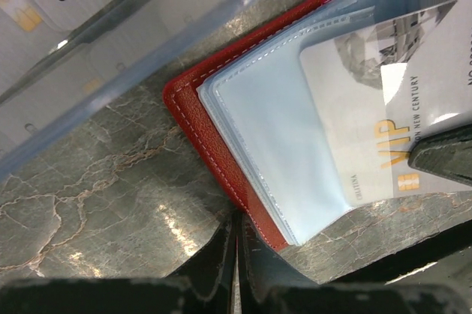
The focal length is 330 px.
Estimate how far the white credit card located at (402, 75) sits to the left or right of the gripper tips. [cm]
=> right: 5.5 centimetres
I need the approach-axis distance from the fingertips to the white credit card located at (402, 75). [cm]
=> approximately 1.2 centimetres
